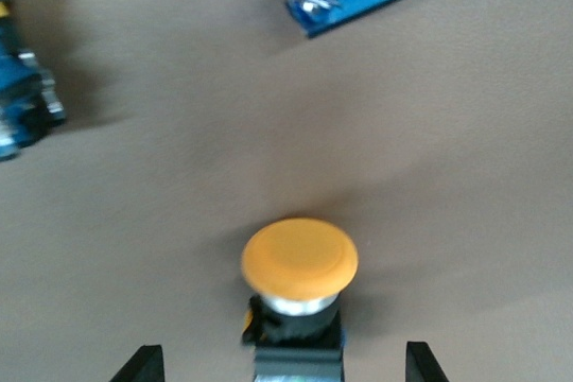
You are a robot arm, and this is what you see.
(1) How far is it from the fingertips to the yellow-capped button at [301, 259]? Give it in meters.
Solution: 0.050 meters.
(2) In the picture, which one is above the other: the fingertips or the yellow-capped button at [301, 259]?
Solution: The yellow-capped button at [301, 259].
